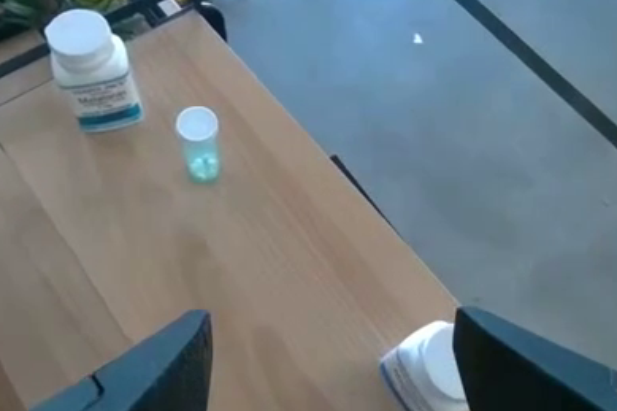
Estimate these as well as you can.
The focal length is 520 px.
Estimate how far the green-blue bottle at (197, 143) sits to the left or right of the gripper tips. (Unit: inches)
2.8 in to the left, roughly.
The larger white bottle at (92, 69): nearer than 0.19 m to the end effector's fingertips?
No
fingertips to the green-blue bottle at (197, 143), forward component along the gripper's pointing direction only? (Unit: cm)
Something like 23.6 cm.
